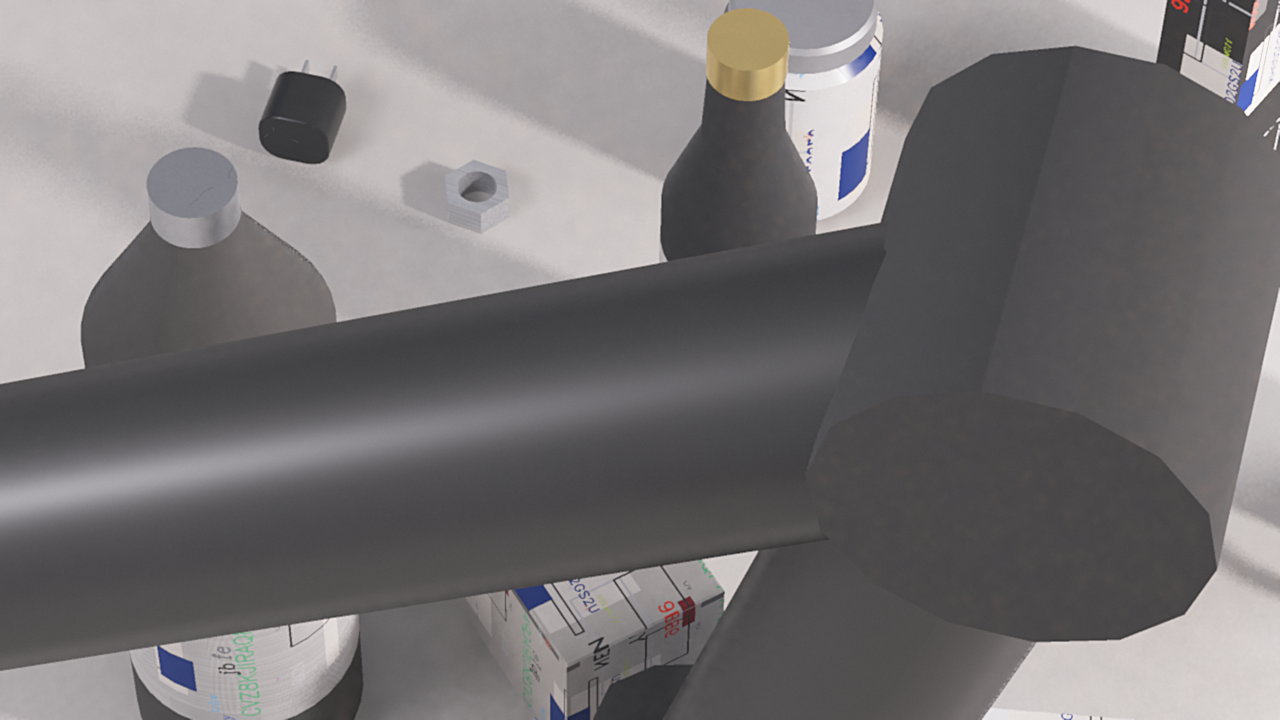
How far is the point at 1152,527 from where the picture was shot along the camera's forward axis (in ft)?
3.502

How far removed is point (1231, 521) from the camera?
5.492 ft

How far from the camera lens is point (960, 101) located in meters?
1.118

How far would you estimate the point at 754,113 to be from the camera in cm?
152.9

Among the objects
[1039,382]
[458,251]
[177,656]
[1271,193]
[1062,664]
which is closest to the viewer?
[1039,382]

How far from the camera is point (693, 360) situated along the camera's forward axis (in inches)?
43.57

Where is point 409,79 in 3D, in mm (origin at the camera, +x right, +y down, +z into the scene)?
(-100, -121, 1805)

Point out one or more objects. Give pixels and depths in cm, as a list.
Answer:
- charger (303,116): 175.6 cm

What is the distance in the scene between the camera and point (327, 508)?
44.92 inches

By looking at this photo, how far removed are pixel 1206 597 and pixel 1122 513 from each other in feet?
1.959

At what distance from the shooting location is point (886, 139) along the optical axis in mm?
1789

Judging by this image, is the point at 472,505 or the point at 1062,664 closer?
the point at 472,505

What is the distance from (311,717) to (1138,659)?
325 millimetres

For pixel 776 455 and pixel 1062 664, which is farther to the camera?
pixel 1062 664

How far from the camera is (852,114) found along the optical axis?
1708 mm

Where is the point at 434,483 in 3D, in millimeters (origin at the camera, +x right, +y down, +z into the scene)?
(-56, 33, 1130)

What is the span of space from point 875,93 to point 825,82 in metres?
0.043

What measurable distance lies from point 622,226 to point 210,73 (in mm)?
196
